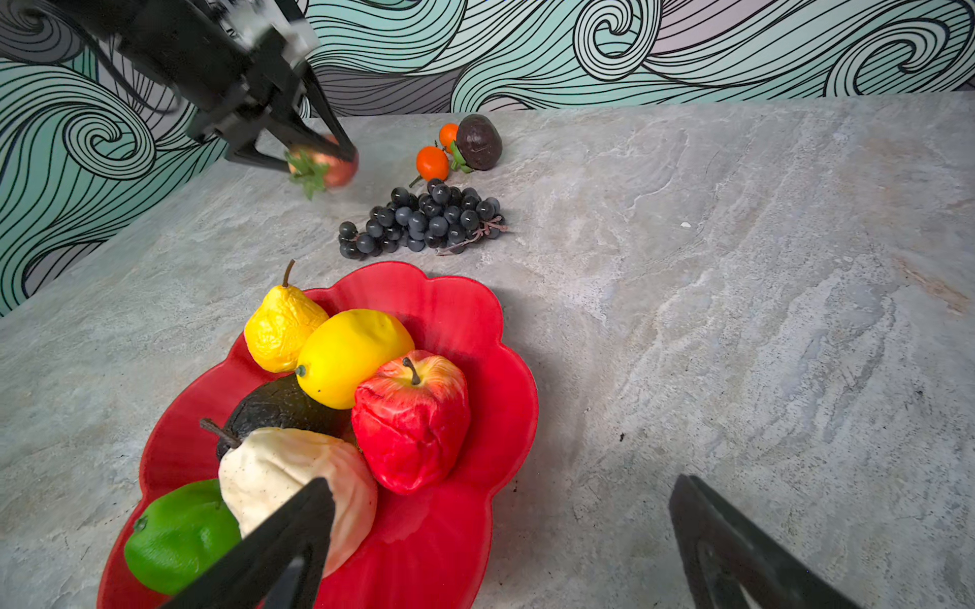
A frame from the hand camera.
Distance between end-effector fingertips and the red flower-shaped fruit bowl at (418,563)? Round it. 13 centimetres
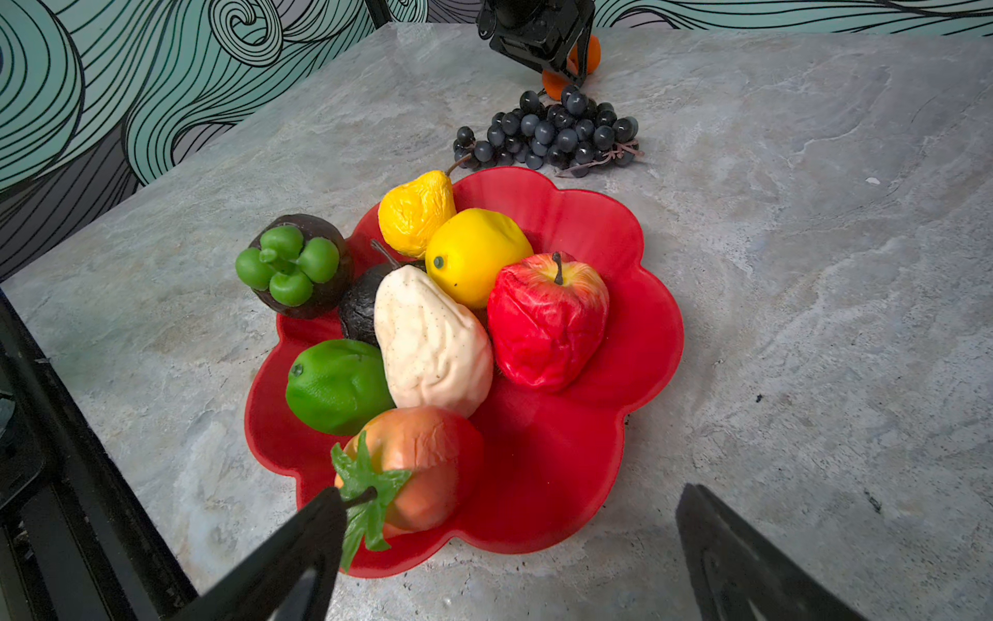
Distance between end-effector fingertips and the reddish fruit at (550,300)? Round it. 10 centimetres
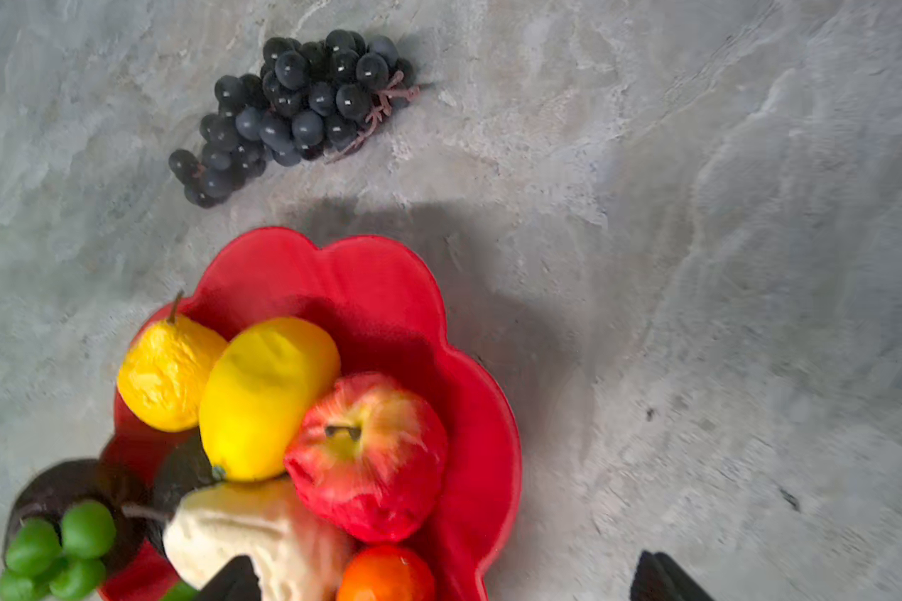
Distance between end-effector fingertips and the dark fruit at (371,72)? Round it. 25 centimetres
